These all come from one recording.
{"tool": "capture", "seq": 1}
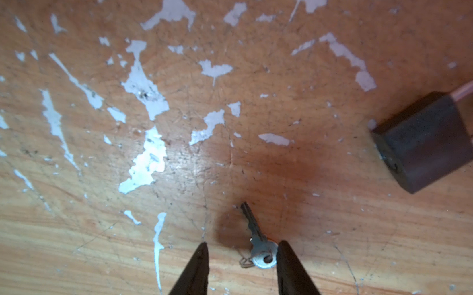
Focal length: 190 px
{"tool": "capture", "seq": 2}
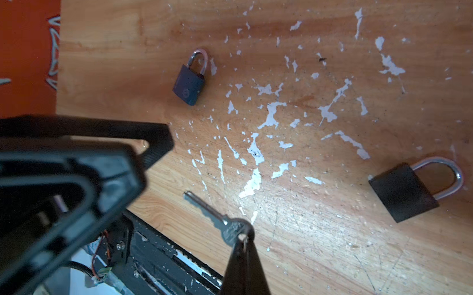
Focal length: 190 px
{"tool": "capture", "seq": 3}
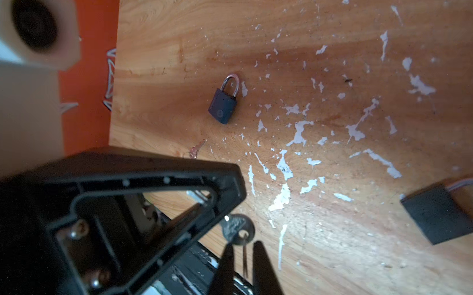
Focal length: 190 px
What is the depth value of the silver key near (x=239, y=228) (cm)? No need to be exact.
That's 9 cm.

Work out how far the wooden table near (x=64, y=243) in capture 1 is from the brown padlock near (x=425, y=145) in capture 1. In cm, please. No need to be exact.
Around 19 cm.

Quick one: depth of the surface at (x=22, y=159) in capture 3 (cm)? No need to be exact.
The camera is 9 cm from the surface at (x=22, y=159) in capture 3.

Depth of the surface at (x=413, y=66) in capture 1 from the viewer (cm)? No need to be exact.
Its depth is about 8 cm.

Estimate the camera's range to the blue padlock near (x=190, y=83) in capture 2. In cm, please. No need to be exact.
Around 24 cm.

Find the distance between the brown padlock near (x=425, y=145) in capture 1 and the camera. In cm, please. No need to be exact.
I'd estimate 8 cm.

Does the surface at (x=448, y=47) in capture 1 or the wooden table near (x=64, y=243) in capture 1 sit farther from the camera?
My answer is the wooden table near (x=64, y=243) in capture 1.

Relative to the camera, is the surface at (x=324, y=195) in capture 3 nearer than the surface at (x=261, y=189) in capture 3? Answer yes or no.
yes

